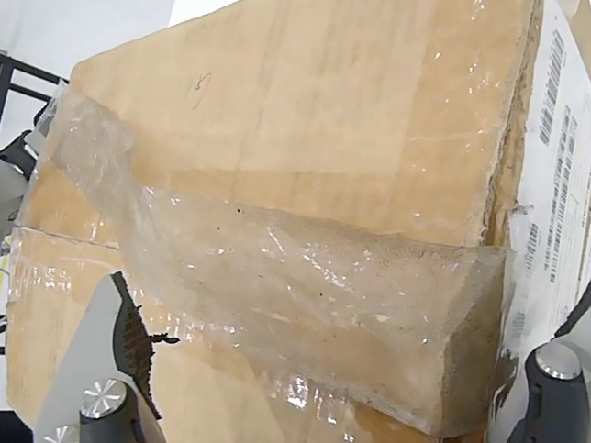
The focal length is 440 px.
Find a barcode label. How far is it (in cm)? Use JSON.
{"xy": [557, 45], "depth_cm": 12.2}
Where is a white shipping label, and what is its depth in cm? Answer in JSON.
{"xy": [552, 220], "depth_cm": 13.8}
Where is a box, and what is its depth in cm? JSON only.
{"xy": [307, 172], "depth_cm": 14.8}
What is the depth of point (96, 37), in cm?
238.6
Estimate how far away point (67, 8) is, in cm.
275.6
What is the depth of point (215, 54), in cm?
19.3
